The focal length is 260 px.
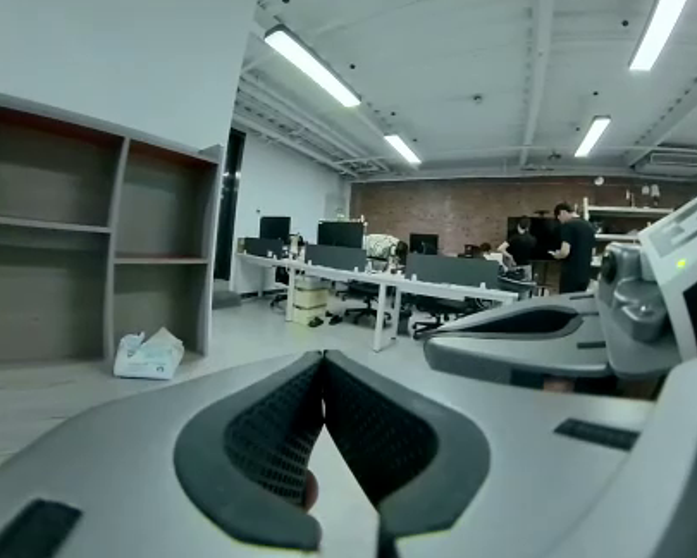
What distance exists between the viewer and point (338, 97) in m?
2.07

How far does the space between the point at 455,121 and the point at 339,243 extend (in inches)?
92.03

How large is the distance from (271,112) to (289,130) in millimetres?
532

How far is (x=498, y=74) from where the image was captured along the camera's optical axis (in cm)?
196.3

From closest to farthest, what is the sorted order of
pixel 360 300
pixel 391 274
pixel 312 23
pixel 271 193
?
pixel 312 23 → pixel 391 274 → pixel 271 193 → pixel 360 300

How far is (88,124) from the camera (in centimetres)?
32.1

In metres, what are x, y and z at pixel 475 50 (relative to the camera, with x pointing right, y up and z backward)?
(1.243, 1.970, -1.691)

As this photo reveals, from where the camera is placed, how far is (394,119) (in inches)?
124.31

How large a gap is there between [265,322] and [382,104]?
306.3cm

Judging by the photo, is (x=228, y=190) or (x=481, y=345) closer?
(x=481, y=345)

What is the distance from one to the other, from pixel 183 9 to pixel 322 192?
458.4 centimetres

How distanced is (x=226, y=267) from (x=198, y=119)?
3.18m

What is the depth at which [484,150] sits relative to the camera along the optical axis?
11.864 ft

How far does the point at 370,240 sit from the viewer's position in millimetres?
3742

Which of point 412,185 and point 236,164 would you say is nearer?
point 236,164

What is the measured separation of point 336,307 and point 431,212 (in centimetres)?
246.3

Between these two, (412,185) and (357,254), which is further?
(412,185)

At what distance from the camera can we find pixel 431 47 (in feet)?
5.68

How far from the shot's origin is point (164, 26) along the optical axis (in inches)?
15.67

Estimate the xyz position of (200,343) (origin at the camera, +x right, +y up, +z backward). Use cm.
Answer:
(-40.8, -19.7, -67.2)

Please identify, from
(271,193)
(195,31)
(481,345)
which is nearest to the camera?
(481,345)

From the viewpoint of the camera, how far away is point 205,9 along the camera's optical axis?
1.547 feet

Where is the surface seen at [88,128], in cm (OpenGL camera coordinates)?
(-54.8, 29.1, -32.5)
